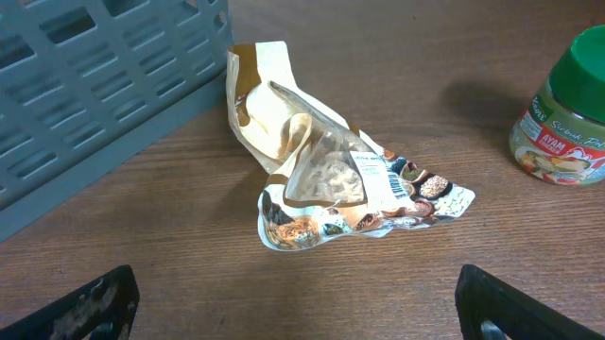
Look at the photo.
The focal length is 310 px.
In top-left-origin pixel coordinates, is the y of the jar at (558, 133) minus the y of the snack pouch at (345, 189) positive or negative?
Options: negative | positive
negative
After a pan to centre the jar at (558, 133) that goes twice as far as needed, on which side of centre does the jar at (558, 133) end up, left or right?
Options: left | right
left
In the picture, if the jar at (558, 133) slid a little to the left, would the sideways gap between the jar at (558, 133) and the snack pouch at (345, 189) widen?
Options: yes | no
no
